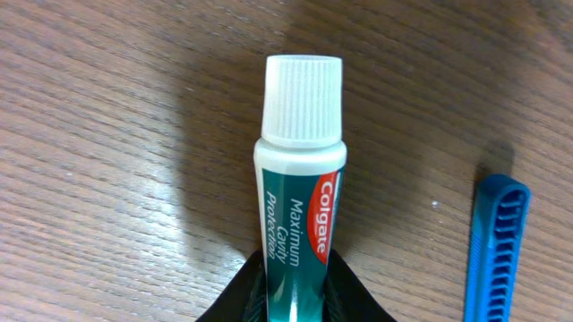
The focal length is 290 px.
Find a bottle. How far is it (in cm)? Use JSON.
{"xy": [299, 148], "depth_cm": 6.5}
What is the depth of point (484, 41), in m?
0.075
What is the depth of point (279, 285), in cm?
7.7
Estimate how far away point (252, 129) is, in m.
0.081
